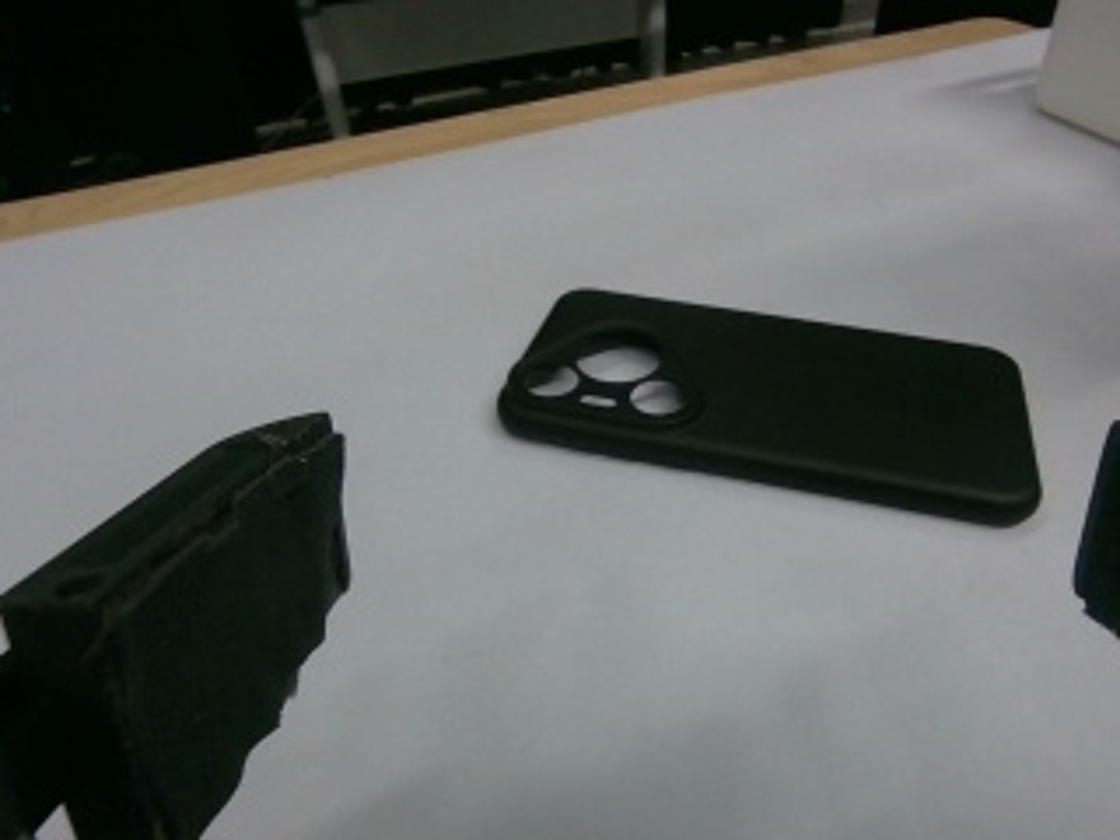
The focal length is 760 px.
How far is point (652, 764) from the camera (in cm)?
16.6
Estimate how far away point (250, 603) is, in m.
0.07
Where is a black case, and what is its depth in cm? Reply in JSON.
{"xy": [775, 400], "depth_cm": 24.0}
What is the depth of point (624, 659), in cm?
18.5
